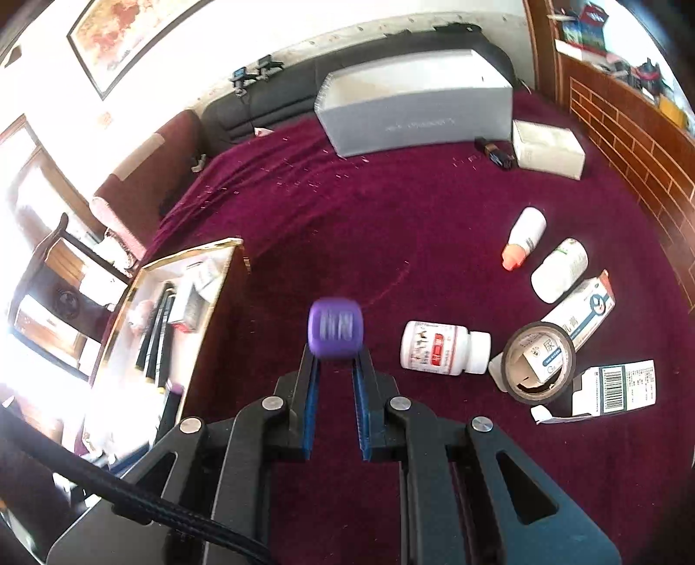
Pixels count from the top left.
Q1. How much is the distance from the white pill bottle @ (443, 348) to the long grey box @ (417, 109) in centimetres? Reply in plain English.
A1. Measured in 3D, the distance from the white pill bottle @ (443, 348) to the long grey box @ (417, 109) is 31.3 centimetres.

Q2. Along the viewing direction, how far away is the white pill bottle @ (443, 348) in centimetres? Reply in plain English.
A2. The white pill bottle @ (443, 348) is at a depth of 16.2 centimetres.

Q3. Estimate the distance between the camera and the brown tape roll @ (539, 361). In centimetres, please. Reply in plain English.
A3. The brown tape roll @ (539, 361) appears at a camera distance of 14.1 centimetres.

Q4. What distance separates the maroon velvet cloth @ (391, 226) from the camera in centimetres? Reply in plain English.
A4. The maroon velvet cloth @ (391, 226) is at a depth of 28.2 centimetres.

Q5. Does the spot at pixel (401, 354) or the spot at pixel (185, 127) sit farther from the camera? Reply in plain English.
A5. Given the spot at pixel (401, 354) and the spot at pixel (185, 127), the farther one from the lens is the spot at pixel (185, 127).

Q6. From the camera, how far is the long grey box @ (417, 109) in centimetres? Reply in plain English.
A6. From where the picture was taken, the long grey box @ (417, 109) is about 29.4 centimetres away.

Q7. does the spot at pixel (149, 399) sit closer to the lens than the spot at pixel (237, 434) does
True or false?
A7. False.

